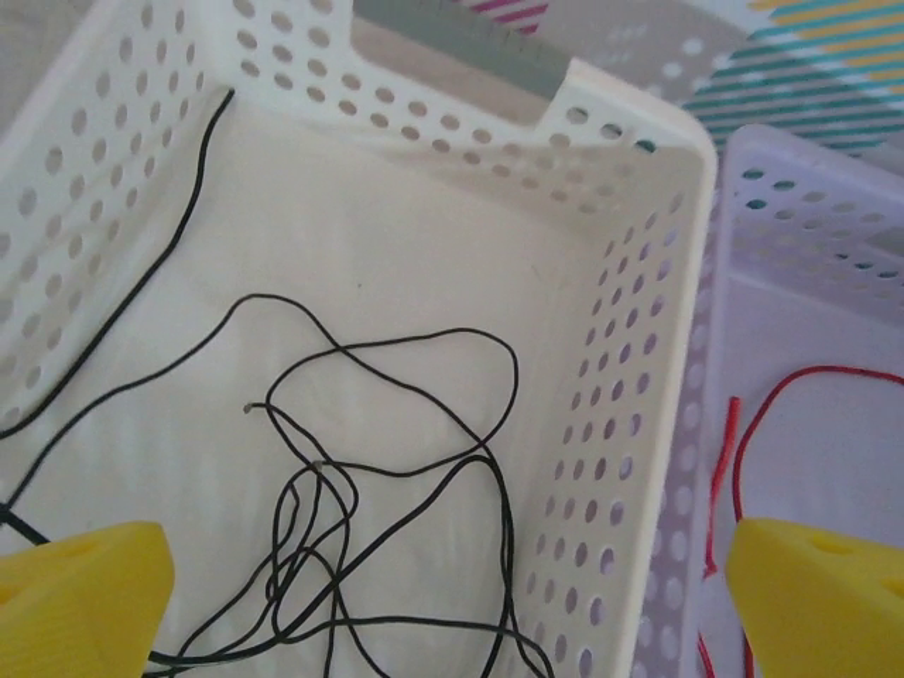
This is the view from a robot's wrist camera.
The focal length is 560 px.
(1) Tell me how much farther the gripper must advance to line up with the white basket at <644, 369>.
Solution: About 10 centimetres.
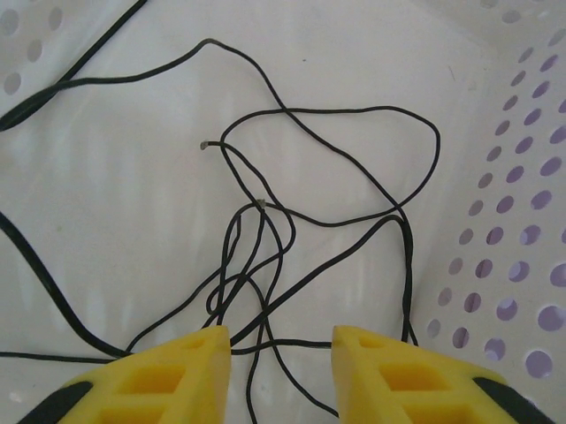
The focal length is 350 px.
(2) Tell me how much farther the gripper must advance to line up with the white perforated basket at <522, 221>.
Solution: About 5 centimetres.
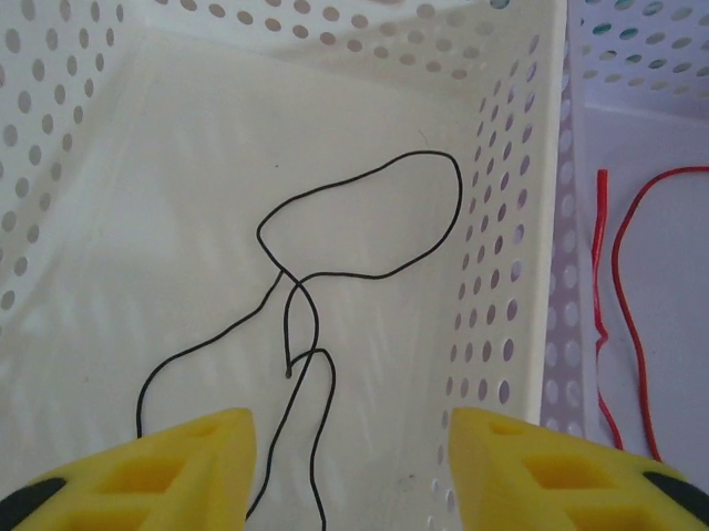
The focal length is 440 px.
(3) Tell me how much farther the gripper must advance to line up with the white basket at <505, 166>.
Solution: About 12 centimetres.
